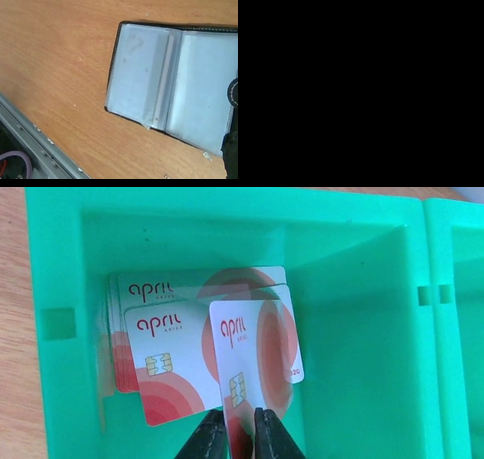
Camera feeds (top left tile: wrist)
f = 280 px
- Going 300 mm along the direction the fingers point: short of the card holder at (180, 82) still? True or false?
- False.
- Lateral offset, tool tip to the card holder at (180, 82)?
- Estimate: 3.0 in right.
